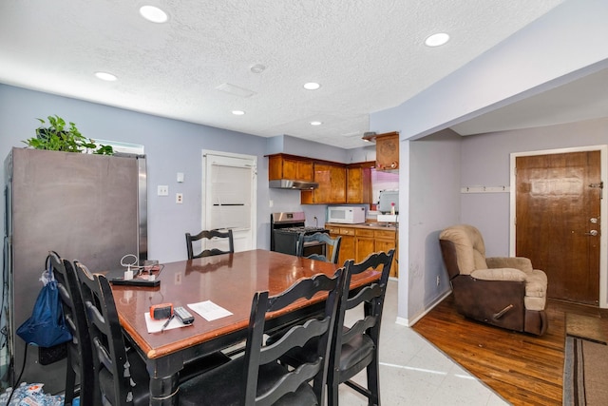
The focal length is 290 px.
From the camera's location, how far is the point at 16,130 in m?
2.62

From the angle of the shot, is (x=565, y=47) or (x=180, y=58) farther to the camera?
(x=180, y=58)

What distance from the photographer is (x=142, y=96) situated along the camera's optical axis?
2.83 meters

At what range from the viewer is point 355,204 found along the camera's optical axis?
593cm

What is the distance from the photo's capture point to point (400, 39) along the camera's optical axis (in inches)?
72.9

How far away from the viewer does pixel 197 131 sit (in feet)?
12.6

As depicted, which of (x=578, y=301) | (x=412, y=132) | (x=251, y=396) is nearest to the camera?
(x=251, y=396)

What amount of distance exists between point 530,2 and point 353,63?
1.04 m

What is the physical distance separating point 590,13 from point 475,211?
3425 millimetres

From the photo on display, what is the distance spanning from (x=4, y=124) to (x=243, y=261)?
2.47 meters

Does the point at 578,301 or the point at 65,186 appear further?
the point at 578,301

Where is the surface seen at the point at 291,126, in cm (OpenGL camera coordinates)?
(-18, 105, -403)

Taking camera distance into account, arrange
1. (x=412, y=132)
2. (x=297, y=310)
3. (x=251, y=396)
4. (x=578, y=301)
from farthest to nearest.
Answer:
(x=578, y=301)
(x=412, y=132)
(x=297, y=310)
(x=251, y=396)

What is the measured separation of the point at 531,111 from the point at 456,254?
1.79 metres

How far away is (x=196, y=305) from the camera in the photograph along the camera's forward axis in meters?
1.32

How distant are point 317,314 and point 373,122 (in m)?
2.52

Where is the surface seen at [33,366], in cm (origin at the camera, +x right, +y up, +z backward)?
(-184, -111, -199)

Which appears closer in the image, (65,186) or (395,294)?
(65,186)

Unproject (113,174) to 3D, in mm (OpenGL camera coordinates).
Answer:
(-1486, 222, -2281)

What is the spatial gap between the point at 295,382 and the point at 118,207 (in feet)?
6.34

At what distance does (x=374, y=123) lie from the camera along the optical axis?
11.2 ft

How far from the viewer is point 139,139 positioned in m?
3.35

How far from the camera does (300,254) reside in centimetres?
262
